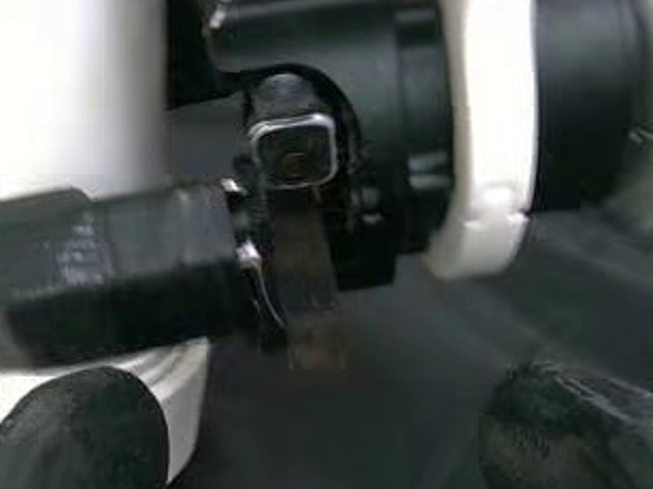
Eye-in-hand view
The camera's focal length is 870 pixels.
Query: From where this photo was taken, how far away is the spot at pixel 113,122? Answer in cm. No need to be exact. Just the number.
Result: 13
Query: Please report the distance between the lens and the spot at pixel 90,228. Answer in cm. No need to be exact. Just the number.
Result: 11
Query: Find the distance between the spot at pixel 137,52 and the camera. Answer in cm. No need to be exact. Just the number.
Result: 13
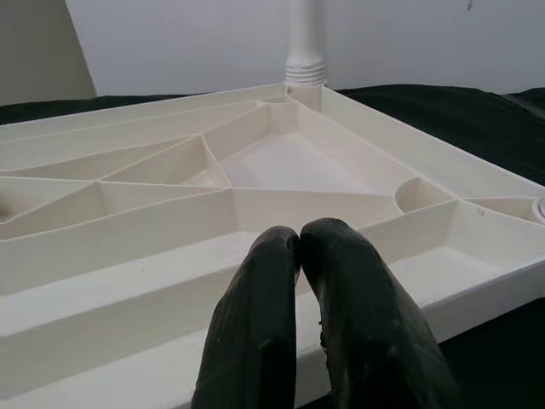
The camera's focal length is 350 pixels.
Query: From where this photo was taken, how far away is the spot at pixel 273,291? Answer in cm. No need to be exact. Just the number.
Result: 6
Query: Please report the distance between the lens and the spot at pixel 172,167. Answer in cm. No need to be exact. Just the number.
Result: 27
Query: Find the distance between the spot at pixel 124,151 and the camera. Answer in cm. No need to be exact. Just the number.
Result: 28
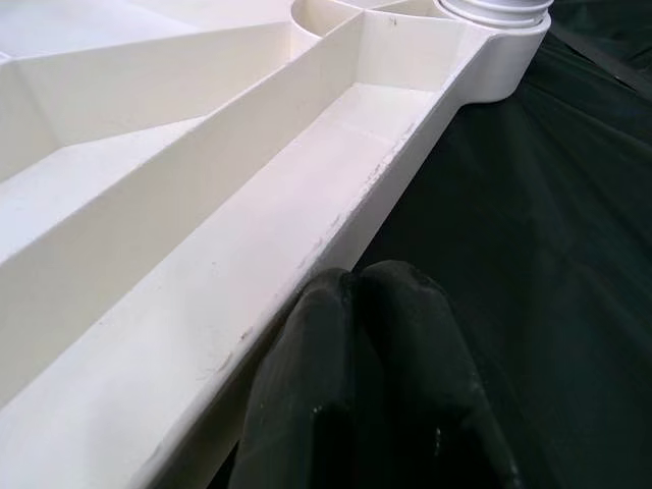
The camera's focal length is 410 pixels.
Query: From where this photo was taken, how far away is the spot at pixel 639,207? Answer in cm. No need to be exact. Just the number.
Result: 20
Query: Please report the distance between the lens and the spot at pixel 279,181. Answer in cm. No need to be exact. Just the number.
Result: 18
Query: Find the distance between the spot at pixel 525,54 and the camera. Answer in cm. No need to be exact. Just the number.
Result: 23
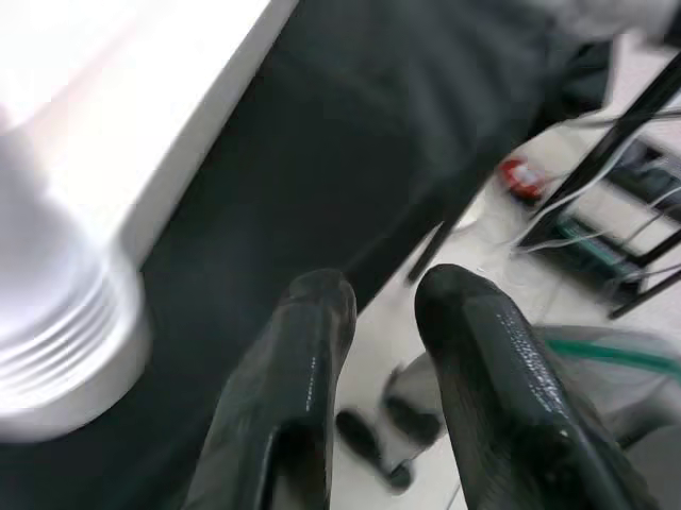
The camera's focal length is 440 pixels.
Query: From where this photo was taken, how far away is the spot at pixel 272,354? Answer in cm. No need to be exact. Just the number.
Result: 6
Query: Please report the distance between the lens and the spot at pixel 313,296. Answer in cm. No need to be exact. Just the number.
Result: 8
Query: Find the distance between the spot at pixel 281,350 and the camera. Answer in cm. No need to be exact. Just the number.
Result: 6
